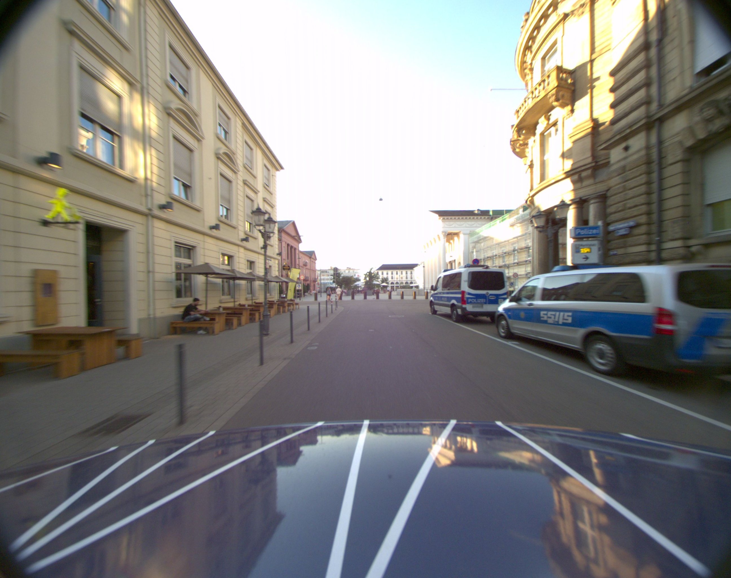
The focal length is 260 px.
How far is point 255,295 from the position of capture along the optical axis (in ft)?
53.8

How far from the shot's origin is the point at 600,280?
4.61m

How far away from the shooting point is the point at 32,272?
5.42m

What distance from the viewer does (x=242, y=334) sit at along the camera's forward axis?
975cm

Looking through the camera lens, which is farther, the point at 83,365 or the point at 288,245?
the point at 288,245

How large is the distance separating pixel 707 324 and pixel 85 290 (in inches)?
480

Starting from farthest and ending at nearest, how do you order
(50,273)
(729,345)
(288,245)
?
(288,245)
(50,273)
(729,345)

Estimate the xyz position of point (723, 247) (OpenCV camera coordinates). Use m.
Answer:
(10.54, -1.32, 7.59)

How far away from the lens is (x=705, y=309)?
3.34 m

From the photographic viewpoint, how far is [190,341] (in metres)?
8.49

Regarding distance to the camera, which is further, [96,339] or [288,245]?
[288,245]

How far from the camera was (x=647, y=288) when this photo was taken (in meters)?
3.76

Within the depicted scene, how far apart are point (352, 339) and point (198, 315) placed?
221 inches

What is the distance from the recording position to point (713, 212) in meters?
8.09

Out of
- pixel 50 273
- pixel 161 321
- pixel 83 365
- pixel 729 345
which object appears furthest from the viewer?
pixel 161 321

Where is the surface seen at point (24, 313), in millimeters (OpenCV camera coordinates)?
(-7048, 445, 5288)

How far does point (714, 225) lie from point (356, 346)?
11935 millimetres

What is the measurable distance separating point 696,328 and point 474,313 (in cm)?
680

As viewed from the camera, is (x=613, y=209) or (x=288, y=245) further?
(x=288, y=245)

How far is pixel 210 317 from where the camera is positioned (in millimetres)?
9298

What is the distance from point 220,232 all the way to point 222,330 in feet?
17.0

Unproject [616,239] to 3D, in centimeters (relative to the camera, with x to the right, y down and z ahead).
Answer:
(1010, -210, 1036)

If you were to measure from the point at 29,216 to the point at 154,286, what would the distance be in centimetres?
334
